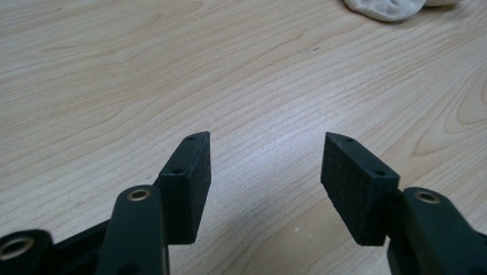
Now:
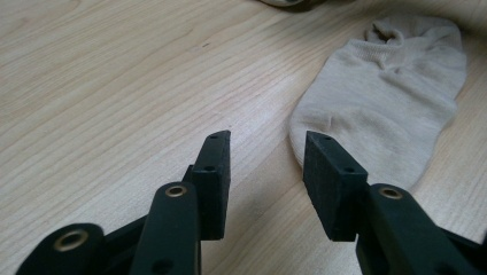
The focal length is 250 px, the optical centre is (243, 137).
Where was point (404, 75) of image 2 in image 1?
out of view
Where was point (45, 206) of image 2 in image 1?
hidden
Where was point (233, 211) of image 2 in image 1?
hidden
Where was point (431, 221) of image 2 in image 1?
on the gripper
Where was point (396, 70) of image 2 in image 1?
out of view
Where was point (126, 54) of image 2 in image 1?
[245, 50]
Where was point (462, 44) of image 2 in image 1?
out of view
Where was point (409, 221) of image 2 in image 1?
on the gripper
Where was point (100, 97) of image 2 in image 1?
[226, 84]
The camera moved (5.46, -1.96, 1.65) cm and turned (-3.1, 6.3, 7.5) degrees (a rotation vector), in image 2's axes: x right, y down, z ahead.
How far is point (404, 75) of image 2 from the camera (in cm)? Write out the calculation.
In image 1: out of view, so can't triangulate
Depth by eye ≈ 17.1 cm
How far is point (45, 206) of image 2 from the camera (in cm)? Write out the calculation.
In image 1: hidden, so can't triangulate
Depth by eye ≈ 12.6 cm
